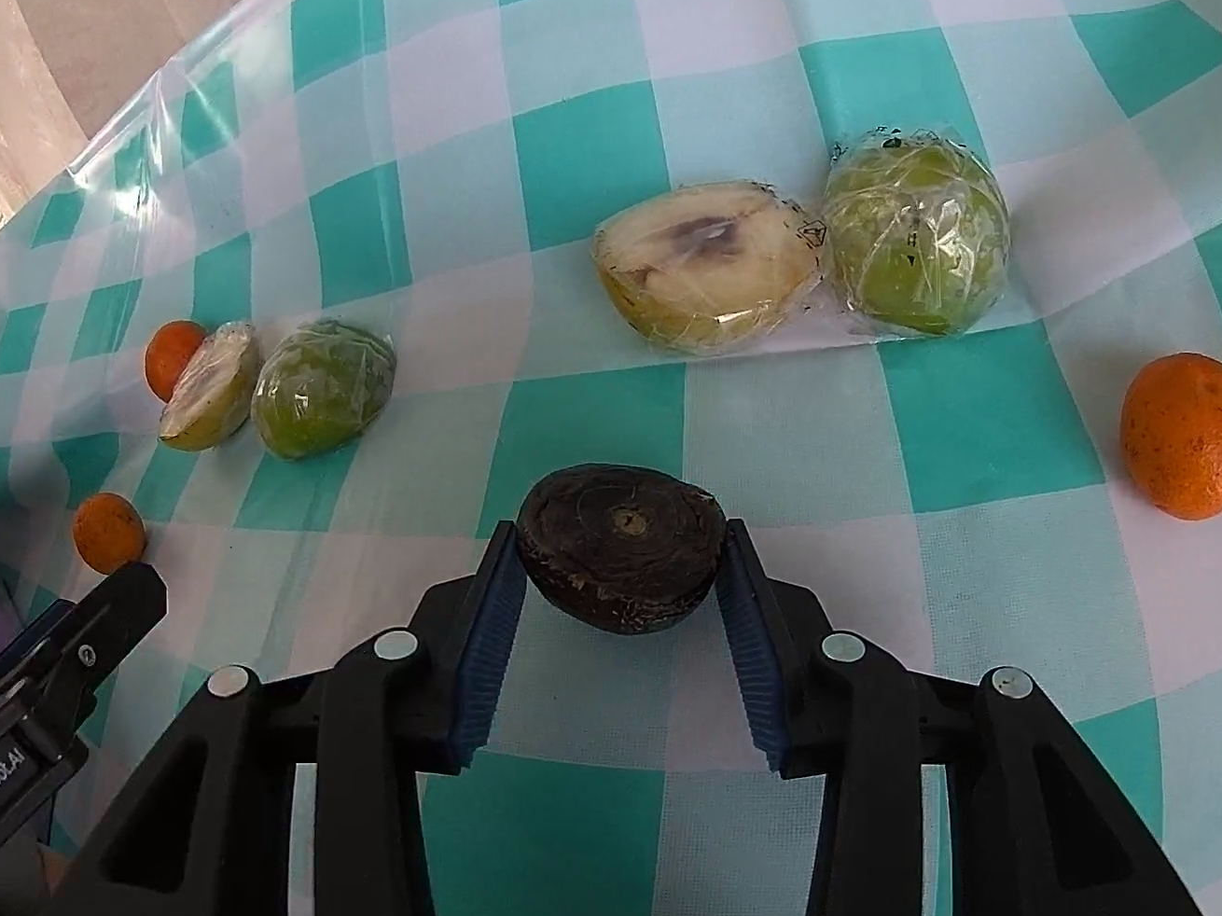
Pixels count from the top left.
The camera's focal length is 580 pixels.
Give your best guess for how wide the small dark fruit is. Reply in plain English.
Around 4.0 centimetres across.
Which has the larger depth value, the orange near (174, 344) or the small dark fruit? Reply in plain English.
The orange, I'd say.
